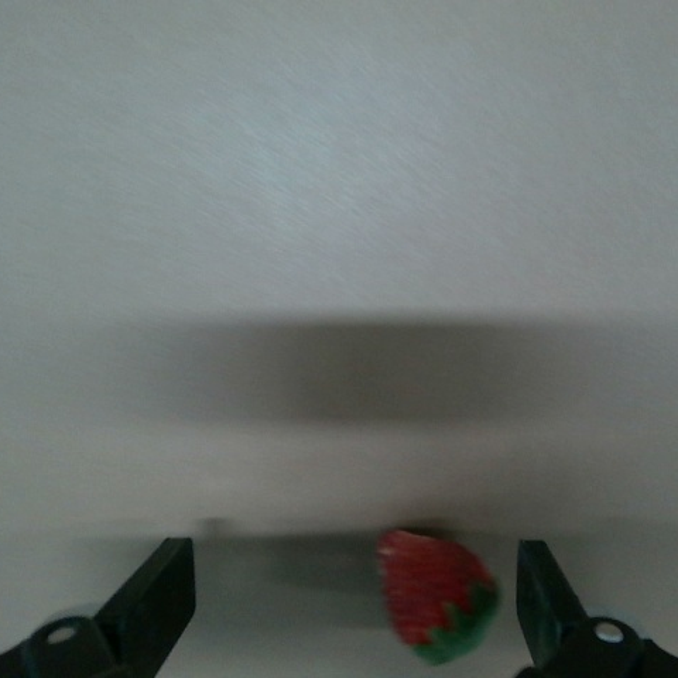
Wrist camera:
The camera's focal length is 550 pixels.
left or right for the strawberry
right
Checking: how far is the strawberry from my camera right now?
14.1 centimeters
